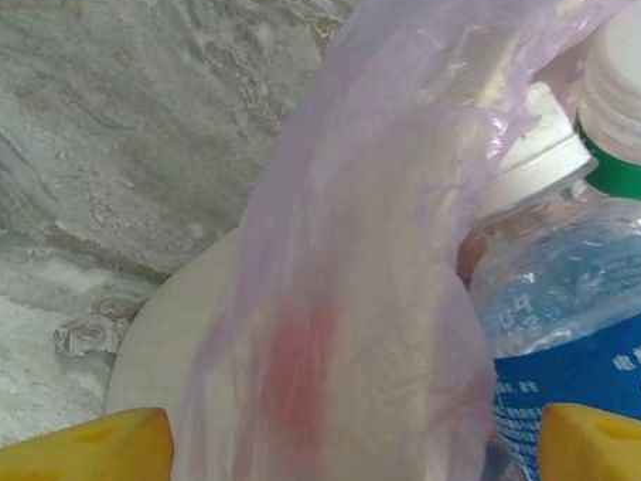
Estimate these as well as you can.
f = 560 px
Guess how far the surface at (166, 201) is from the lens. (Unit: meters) I'd estimate 0.376 m.
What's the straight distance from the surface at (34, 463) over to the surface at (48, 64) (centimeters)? Roughly 33.8 cm in a straight line.
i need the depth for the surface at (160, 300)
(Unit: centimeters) 35.2 cm, roughly.
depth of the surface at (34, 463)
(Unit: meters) About 0.073 m.
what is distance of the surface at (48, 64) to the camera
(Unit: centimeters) Its depth is about 35.1 cm.
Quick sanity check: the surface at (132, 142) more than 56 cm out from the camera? no
